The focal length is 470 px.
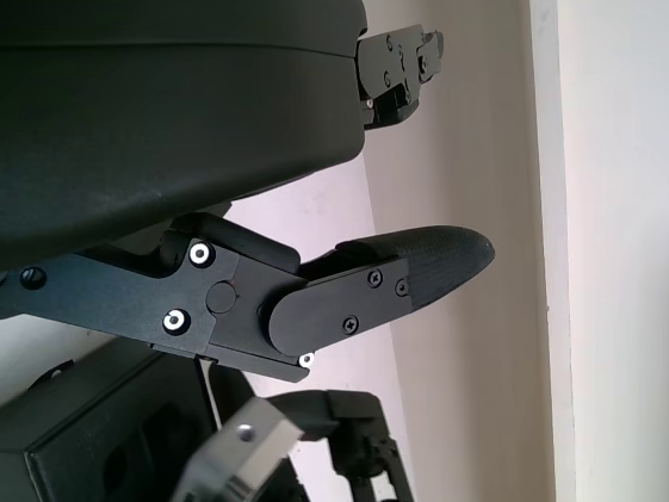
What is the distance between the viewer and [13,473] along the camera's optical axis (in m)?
0.123

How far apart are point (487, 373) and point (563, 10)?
1.381 ft

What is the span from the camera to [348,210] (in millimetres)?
492

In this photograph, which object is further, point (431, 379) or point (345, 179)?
point (431, 379)

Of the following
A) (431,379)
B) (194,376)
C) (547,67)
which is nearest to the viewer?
(194,376)

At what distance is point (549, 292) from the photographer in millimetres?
536

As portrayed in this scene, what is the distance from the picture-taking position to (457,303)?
0.580 m

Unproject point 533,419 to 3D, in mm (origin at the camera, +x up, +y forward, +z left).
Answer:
(-219, 608, -260)

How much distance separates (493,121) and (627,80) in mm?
133

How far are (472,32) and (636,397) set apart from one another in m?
0.477

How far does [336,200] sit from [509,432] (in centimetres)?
40.9

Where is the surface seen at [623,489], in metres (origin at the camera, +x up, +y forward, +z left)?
(-0.321, 0.627, -0.388)

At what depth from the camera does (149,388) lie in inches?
6.23

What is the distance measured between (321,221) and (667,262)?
0.394 metres

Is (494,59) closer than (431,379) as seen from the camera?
Yes

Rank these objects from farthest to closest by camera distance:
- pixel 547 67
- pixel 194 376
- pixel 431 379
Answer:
pixel 431 379 > pixel 547 67 > pixel 194 376

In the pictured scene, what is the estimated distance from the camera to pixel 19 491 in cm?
12.4

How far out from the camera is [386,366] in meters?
0.592

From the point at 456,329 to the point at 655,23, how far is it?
379 millimetres

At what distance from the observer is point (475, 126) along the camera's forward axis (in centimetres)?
50.4

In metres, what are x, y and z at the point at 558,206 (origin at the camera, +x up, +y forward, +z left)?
(0.047, 0.503, -0.239)

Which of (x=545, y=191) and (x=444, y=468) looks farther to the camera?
(x=444, y=468)

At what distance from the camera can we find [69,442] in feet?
0.421
